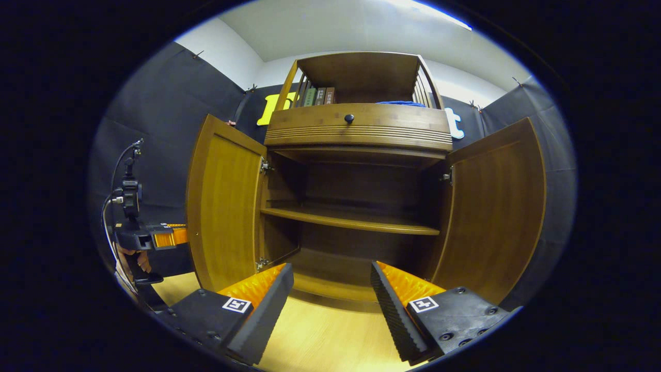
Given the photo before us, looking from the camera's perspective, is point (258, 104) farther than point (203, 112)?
Yes

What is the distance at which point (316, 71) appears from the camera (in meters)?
0.657

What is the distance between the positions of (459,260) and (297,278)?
1.725 feet

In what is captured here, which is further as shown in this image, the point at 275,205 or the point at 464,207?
the point at 275,205

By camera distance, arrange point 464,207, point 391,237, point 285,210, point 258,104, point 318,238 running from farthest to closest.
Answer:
point 258,104 → point 318,238 → point 391,237 → point 285,210 → point 464,207

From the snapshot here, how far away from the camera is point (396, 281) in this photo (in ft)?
0.321

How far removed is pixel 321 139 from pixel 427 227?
1.335 ft

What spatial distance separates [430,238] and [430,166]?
27.4 centimetres

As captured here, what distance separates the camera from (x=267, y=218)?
21.10 inches

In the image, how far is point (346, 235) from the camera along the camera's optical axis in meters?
0.797

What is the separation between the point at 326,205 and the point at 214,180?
0.587 metres

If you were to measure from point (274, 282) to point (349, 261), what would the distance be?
0.739m

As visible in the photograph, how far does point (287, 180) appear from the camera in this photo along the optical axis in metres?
0.663

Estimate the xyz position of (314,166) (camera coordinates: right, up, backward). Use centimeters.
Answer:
(-8.9, 14.4, -86.1)

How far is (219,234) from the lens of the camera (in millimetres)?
319

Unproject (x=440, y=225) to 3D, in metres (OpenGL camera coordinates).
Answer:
(0.286, -0.104, -0.360)

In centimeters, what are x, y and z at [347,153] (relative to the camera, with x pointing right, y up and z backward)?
(4.8, 12.1, -47.3)

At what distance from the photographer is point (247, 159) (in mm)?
407

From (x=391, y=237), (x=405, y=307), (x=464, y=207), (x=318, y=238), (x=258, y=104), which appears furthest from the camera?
(x=258, y=104)

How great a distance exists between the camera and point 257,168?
46.2cm

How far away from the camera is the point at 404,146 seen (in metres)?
0.378

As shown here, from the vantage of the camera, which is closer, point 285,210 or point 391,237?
point 285,210

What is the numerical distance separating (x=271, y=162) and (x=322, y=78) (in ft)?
2.109
